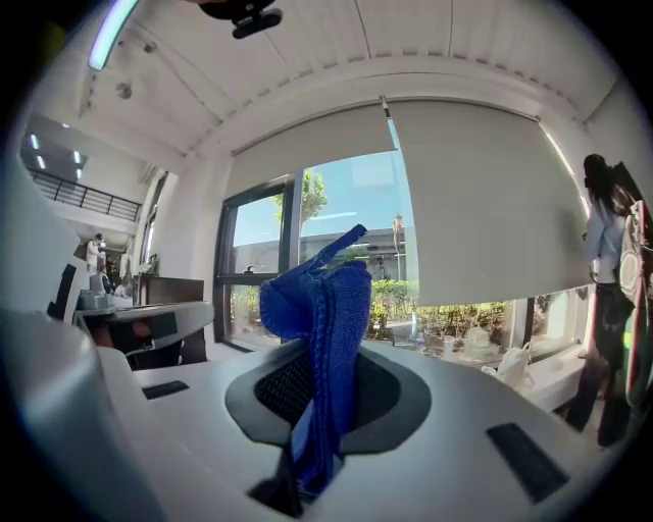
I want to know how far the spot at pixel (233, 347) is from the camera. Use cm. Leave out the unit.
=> 125.8
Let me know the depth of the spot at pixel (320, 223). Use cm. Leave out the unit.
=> 121.4
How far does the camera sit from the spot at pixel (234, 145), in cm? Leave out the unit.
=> 143.6
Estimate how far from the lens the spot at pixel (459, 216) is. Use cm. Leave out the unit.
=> 73.8
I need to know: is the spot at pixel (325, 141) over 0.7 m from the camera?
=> Yes.
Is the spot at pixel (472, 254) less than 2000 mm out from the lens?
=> Yes.
